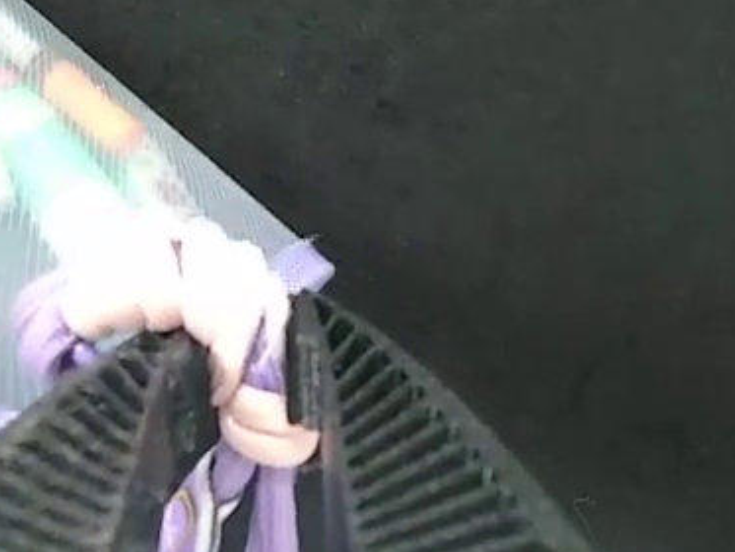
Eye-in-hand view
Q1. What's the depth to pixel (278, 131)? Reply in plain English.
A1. Pixel (278, 131) is at a depth of 287 millimeters.

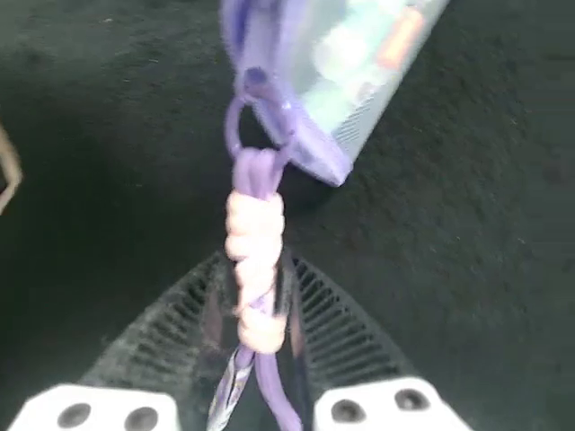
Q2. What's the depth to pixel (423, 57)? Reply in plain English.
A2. Pixel (423, 57) is at a depth of 219 millimeters.

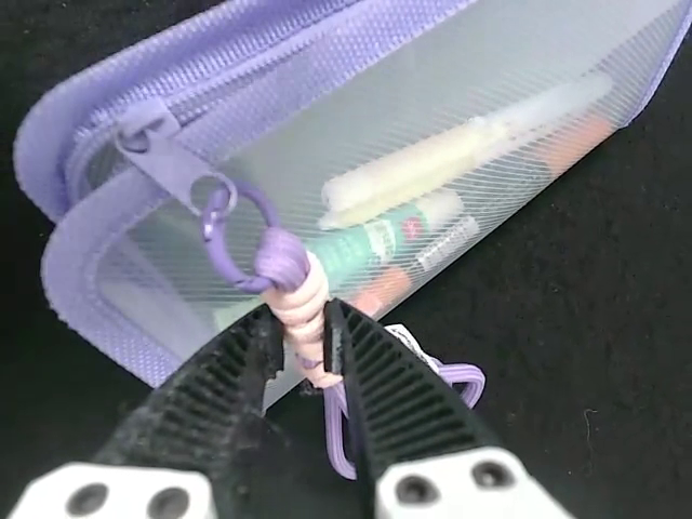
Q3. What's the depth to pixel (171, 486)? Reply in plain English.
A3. Pixel (171, 486) is at a depth of 76 millimeters.

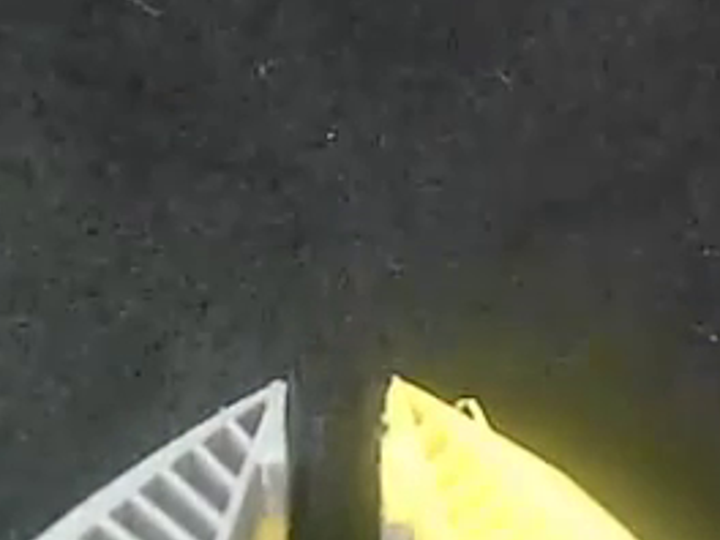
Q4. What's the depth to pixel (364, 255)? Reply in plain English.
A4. Pixel (364, 255) is at a depth of 156 millimeters.

